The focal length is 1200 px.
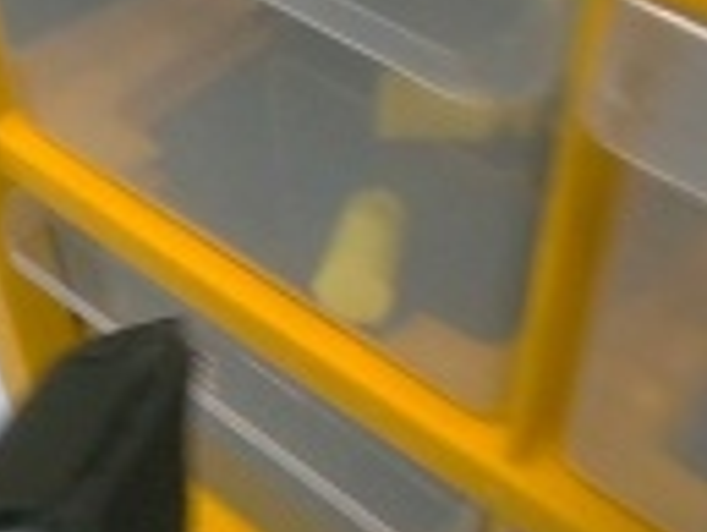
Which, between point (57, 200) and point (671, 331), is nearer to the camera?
point (671, 331)

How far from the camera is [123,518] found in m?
0.077

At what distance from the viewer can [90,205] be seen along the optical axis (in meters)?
0.215

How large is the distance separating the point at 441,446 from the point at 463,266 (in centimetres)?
3.3

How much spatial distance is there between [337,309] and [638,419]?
0.173 ft

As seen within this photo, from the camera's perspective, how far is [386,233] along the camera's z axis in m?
0.168

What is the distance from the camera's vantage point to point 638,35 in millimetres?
114

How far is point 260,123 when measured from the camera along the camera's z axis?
17.4 centimetres

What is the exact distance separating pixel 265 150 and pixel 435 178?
0.105 feet

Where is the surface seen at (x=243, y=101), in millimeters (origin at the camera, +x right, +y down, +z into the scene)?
(-16, -23, 173)

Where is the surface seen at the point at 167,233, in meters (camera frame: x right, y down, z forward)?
(-0.032, -0.005, 0.208)

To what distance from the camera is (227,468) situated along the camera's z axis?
0.259 m

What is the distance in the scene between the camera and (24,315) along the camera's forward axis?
0.842 ft

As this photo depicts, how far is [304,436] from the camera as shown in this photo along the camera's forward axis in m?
0.200

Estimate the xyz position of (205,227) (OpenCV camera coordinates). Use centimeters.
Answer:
(-2.4, -0.6, 20.0)

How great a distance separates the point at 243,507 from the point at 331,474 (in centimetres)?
7.3

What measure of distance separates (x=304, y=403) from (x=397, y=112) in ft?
0.206

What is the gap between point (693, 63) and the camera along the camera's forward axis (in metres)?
0.112

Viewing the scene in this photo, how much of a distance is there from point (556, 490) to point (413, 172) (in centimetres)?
5.2
